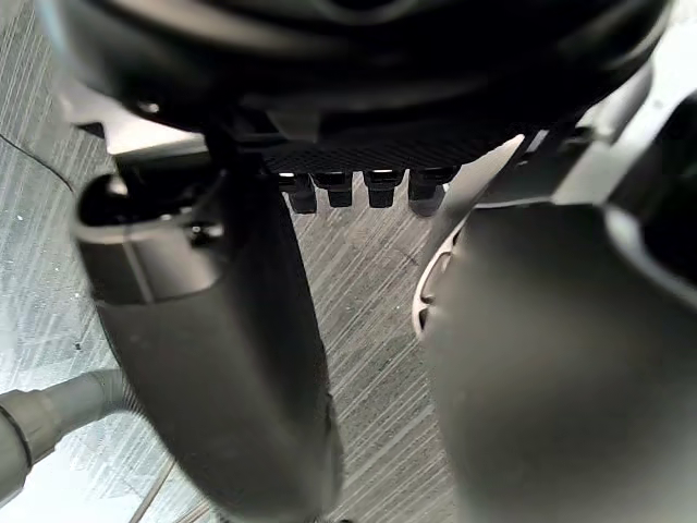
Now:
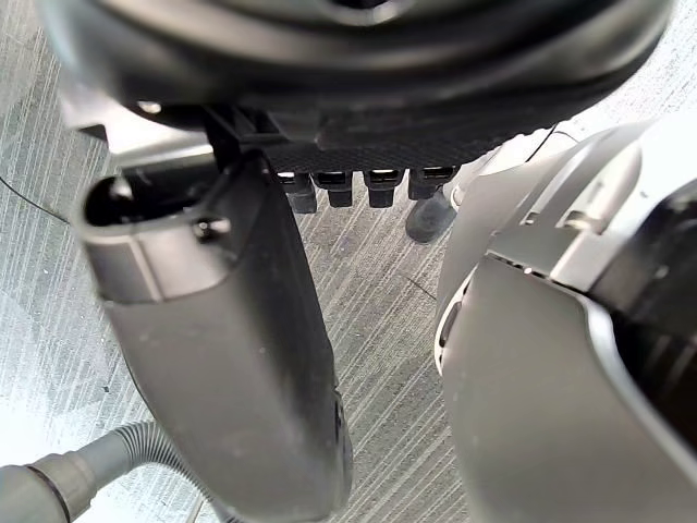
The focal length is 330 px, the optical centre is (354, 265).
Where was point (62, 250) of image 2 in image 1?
[39, 195]
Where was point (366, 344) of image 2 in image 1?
[355, 318]
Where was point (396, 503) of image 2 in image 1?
[371, 478]
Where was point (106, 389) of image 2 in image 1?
[77, 346]
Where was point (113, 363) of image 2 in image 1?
[87, 320]
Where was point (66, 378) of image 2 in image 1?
[36, 333]
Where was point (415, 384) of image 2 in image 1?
[400, 362]
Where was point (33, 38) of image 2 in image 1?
out of view
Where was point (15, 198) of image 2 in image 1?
out of view
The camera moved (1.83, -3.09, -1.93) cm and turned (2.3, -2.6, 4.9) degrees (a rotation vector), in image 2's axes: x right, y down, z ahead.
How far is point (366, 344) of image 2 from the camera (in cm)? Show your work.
Match in image 1: (355, 318)
Lens distortion: small
With the camera's turn undone = (355, 318) rotated by (-2.3, 2.6, -4.9) degrees = (375, 331)
Shift in y = 331 - 344 = -13 px
Pixels from centre = 331 - 265 = 66 px
Depth = (focal length × move down - pixels from centre × move ahead) / shift = (330 × (-3.09) - 66 × (-1.93)) / (-13) = (-1019.7 - (-127.38)) / (-13) = -892.32 / (-13) = 68.6 cm
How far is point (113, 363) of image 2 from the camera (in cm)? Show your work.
Match in image 1: (87, 320)
Lens distortion: small
With the camera's turn undone = (87, 320) rotated by (-2.3, 2.6, -4.9) degrees = (115, 353)
Shift in y = 353 - 363 = -10 px
Pixels from centre = 353 - 265 = 88 px
Depth = (focal length × move down - pixels from centre × move ahead) / shift = (330 × (-3.09) - 88 × (-1.93)) / (-10) = (-1019.7 - (-169.84)) / (-10) = -849.86 / (-10) = 85.0 cm
